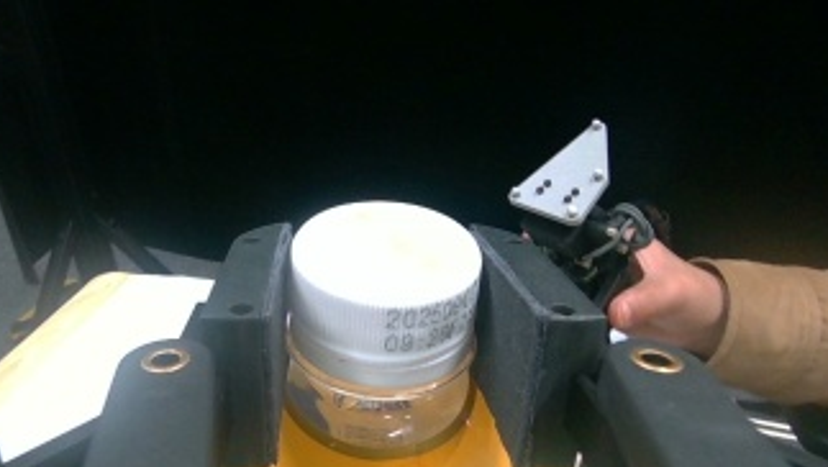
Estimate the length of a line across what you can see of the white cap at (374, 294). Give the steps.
Real span ≈ 3.0 cm
Edge pixels: (293, 291), (475, 298)
Span in pixels = √((475 − 293)² + (298 − 291)²) = 182 px
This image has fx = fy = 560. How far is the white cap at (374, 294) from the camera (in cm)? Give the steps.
Depth = focal length × real span ÷ span in pixels = 560 × 3.0 ÷ 182 = 9.2 cm
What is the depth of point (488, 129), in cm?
96.5
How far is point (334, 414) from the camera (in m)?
0.098
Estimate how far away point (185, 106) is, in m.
1.259
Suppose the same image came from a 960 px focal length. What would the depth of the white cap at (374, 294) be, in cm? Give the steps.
Depth = focal length × real span ÷ span in pixels = 960 × 3.0 ÷ 182 = 15.8 cm
